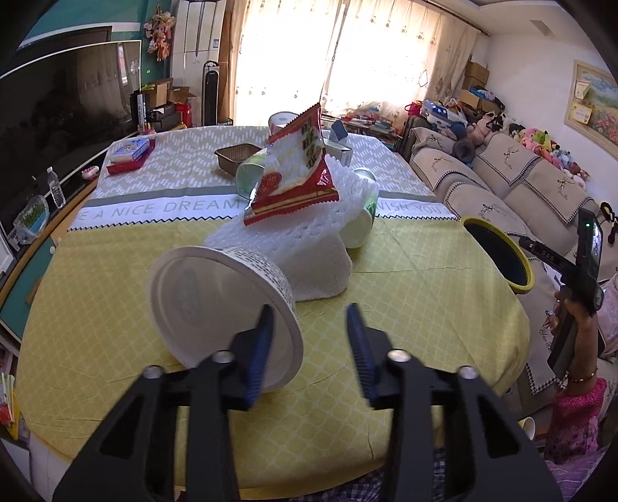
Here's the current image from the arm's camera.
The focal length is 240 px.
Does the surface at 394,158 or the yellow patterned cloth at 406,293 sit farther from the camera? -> The surface at 394,158.
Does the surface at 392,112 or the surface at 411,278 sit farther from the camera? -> The surface at 392,112.
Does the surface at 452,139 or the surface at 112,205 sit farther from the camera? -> The surface at 452,139.
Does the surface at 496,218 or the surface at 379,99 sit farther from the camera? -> The surface at 379,99.
